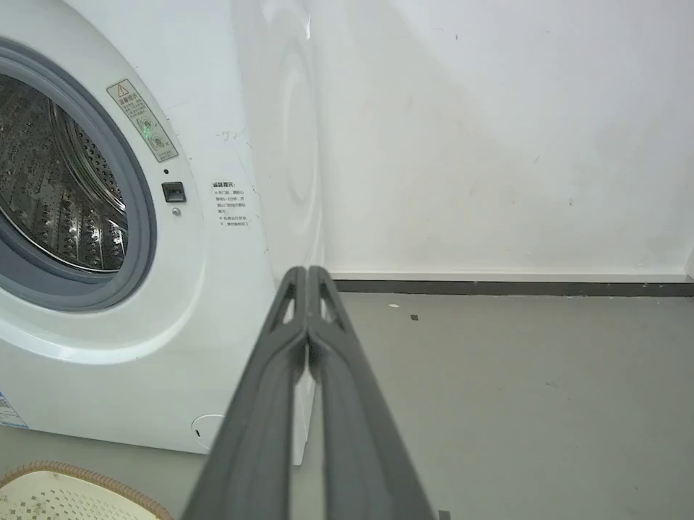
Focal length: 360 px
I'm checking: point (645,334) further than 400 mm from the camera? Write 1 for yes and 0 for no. 1
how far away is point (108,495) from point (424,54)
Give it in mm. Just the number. 899
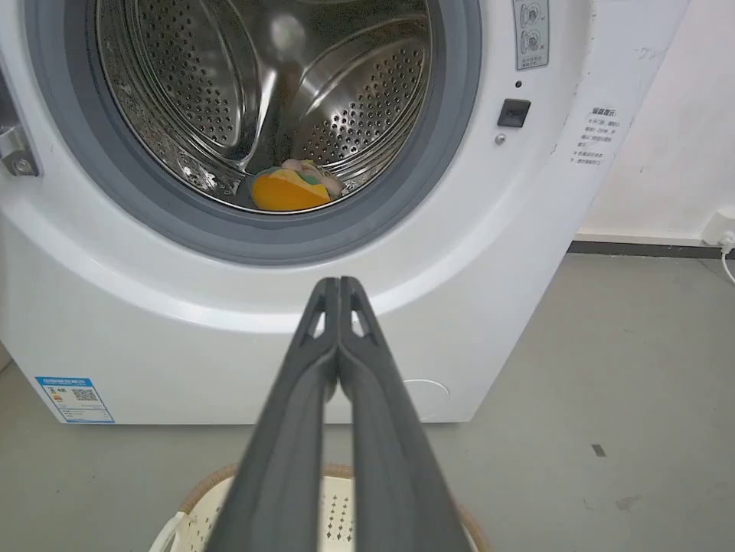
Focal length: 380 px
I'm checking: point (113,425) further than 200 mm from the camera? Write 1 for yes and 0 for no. 1
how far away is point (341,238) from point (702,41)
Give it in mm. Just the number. 942
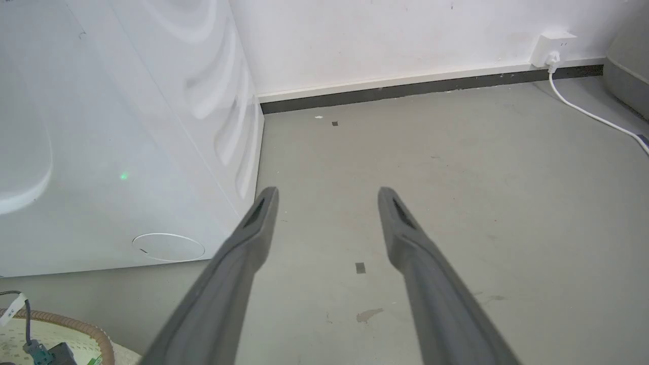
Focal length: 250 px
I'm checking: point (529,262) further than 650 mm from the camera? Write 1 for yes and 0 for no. 0
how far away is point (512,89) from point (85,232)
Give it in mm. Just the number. 1131
